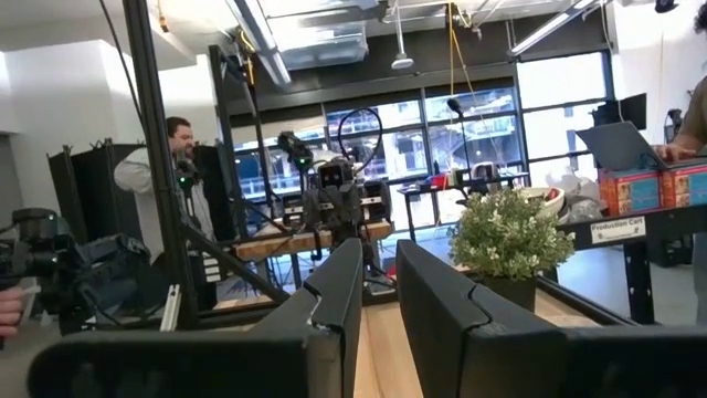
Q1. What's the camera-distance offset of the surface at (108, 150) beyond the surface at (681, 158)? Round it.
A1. 1.7 meters

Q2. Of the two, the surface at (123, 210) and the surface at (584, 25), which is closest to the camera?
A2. the surface at (123, 210)

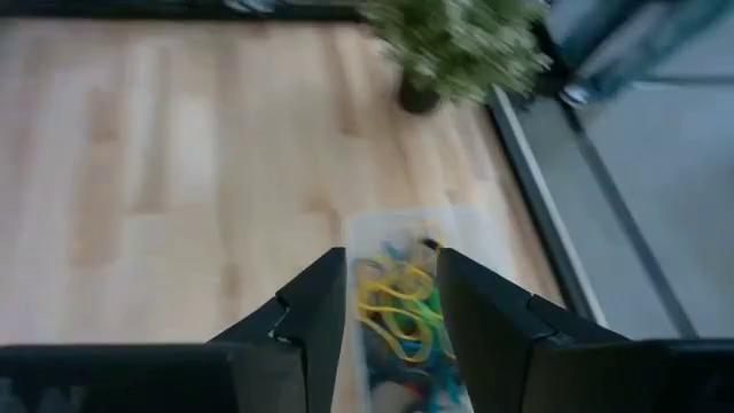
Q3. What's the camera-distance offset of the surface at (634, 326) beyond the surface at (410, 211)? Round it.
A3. 1.0 meters

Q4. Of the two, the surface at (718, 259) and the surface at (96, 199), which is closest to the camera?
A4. the surface at (96, 199)

